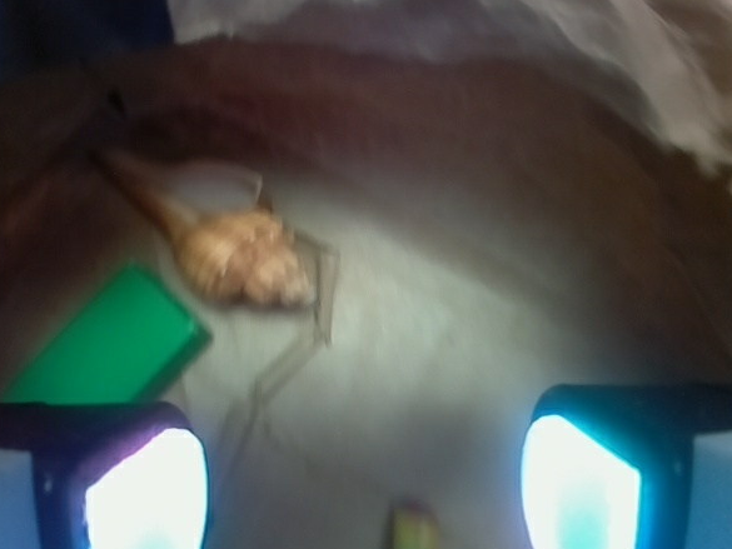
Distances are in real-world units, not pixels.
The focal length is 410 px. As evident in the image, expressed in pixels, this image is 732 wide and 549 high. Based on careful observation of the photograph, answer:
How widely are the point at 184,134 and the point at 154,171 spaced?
1.7 cm

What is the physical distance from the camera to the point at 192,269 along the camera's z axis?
0.345 ft

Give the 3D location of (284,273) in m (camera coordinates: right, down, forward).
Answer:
(-0.021, 0.000, 0.107)

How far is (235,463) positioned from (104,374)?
4.5 centimetres

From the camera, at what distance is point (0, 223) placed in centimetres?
12.2

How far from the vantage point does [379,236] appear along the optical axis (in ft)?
0.442

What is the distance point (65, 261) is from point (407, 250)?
4.31 inches

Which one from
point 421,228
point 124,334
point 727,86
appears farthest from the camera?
point 421,228

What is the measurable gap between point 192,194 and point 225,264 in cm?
2.9

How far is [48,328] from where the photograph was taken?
118 millimetres

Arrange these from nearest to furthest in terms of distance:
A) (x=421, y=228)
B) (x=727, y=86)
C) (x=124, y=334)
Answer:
(x=727, y=86)
(x=124, y=334)
(x=421, y=228)

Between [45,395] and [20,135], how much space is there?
9.0 cm

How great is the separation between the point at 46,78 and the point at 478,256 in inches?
6.37

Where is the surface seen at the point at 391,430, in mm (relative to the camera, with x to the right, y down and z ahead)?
(8, 48, 127)

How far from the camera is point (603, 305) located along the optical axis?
0.133 m

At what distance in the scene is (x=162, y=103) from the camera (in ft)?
0.445

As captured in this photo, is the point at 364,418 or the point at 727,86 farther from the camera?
the point at 364,418

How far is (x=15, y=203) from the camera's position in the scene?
12.4 cm

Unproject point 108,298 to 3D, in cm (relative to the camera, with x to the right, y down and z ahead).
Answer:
(-7.3, 0.7, 11.1)

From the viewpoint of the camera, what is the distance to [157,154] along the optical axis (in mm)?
130

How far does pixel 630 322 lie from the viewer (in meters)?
0.134

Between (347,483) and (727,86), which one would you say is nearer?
(727,86)
